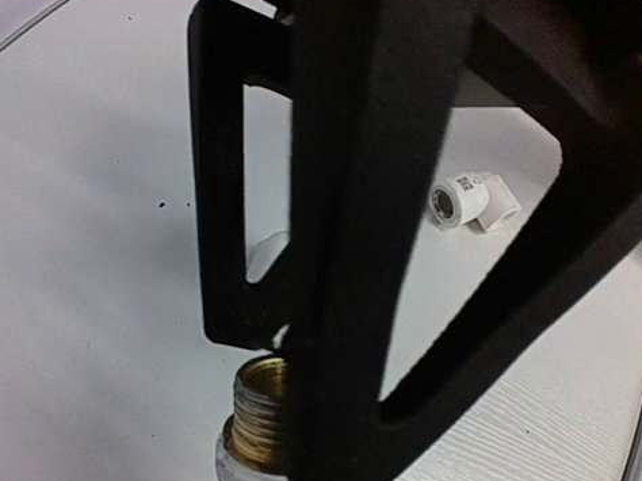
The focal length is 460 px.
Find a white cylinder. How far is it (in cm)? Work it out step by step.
Pixel: (458, 201)
Edge pixels: (451, 177), (466, 222)
Size in the image = √((466 − 451)² + (222 − 177)²) = 47 px
Physical size ≈ 3.3 cm
Depth = focal length × physical size / size in the image = 460 × 3.3 / 47 = 32.3 cm
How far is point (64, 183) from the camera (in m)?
0.330
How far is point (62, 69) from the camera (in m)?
0.386
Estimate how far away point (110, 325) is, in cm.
28.5
